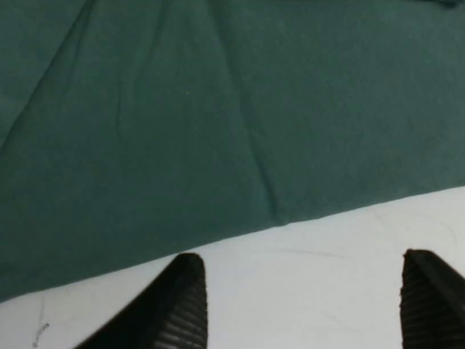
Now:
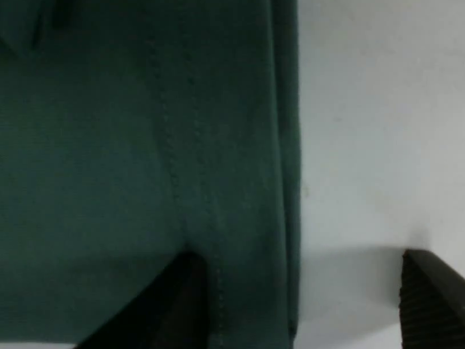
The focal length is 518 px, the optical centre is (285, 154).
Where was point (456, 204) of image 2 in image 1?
out of view
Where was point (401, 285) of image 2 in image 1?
on the gripper
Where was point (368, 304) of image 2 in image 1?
out of view
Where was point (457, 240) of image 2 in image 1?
out of view
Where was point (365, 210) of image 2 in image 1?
out of view
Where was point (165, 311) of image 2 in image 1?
on the gripper
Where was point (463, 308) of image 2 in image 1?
on the gripper
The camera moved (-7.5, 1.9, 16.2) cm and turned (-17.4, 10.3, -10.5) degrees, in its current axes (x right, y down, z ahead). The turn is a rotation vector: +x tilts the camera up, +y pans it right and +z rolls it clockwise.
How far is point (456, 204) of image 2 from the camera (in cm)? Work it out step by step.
Same point in image 1: out of view, so can't triangulate
Estimated depth ~ 11.2 cm
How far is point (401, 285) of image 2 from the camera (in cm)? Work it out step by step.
Same point in image 1: it moves with the camera, so can't triangulate
Estimated depth ~ 11.6 cm
